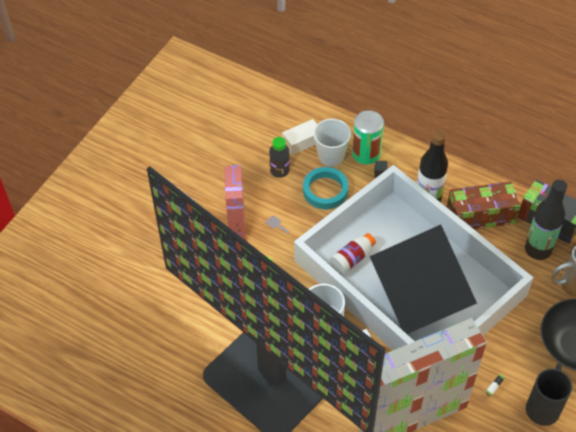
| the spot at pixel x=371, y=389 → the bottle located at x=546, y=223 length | 2.1 ft |
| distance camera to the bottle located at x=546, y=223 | 7.2 ft |
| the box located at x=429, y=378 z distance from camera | 6.2 ft |
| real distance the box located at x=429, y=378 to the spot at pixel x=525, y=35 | 6.4 ft |
